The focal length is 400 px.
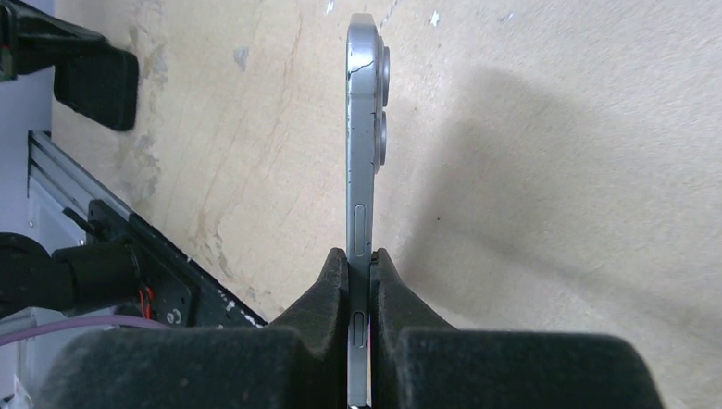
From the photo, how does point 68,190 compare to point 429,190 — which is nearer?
point 429,190

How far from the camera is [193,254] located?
355 millimetres

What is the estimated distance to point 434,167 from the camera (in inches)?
8.42

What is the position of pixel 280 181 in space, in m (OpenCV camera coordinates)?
(-0.056, -0.016, 0.282)

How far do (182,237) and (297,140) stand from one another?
0.168 metres

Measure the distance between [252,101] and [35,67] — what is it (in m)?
0.217

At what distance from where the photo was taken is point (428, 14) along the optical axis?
0.207 metres

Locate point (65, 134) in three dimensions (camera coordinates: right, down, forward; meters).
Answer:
(-0.359, -0.085, 0.488)

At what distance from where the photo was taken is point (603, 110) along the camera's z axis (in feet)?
0.550

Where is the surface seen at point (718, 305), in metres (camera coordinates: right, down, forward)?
(0.138, 0.039, 0.151)

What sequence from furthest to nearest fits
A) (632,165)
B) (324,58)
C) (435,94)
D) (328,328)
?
(324,58) > (435,94) > (632,165) > (328,328)

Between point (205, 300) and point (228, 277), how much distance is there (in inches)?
1.46

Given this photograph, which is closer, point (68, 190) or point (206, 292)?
point (206, 292)

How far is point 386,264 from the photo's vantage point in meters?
0.124

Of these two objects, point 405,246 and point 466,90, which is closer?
point 466,90

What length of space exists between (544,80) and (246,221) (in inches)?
8.79

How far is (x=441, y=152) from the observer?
0.211 m

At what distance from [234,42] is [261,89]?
0.147ft

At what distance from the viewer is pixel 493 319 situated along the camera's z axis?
0.669 ft

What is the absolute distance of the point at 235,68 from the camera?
297 mm

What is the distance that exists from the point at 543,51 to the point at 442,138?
0.060 m

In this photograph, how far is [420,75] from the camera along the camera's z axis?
21.4cm

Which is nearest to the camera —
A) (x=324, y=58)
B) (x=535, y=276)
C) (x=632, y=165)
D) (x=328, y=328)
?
(x=328, y=328)
